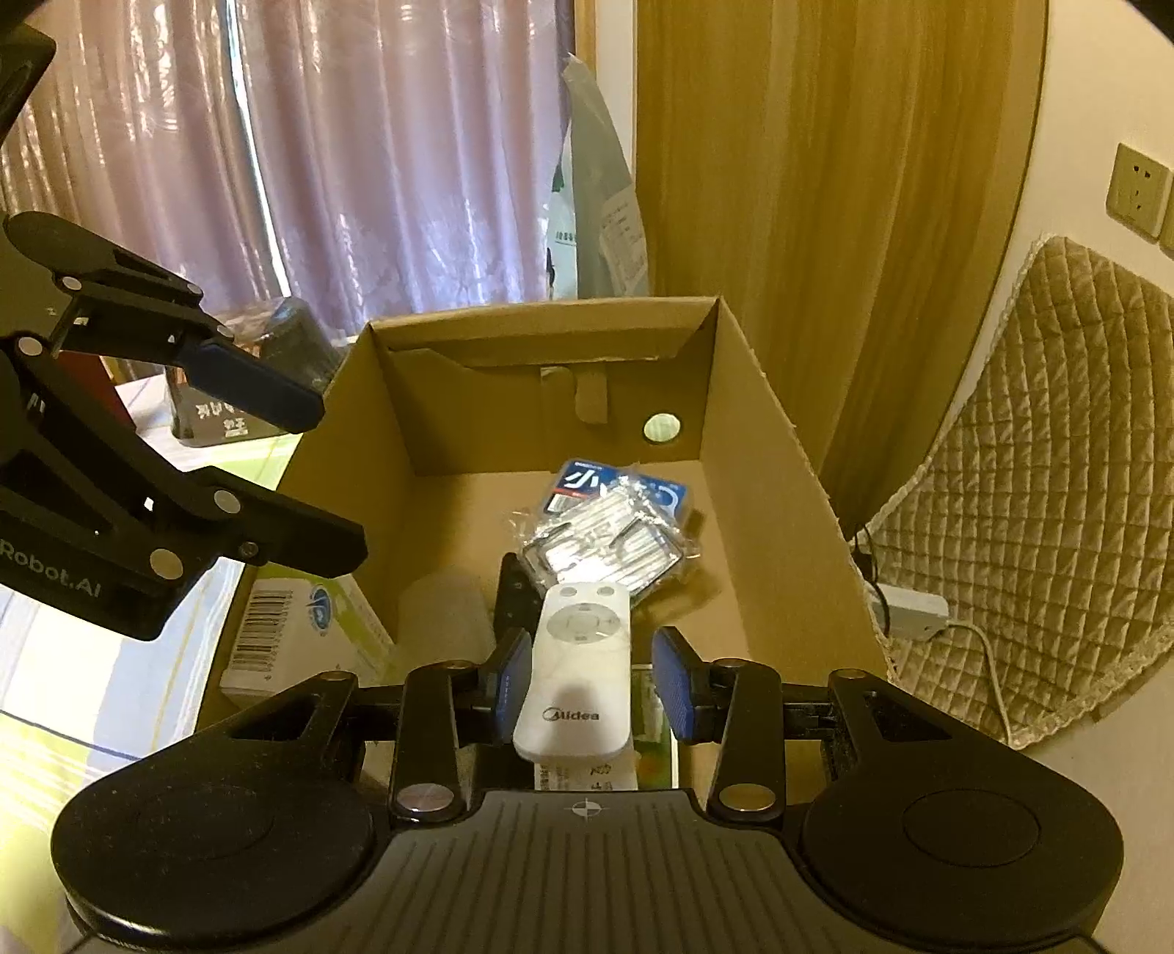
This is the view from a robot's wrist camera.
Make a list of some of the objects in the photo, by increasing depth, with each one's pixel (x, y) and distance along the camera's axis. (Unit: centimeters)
- cardboard box: [296, 626], 16.1 cm
- clear plastic packet: [621, 534], 29.0 cm
- cardboard box: [435, 429], 35.0 cm
- clear plastic packet: [284, 333], 39.3 cm
- white power strip: [916, 616], 58.3 cm
- purple curtain: [407, 150], 106.4 cm

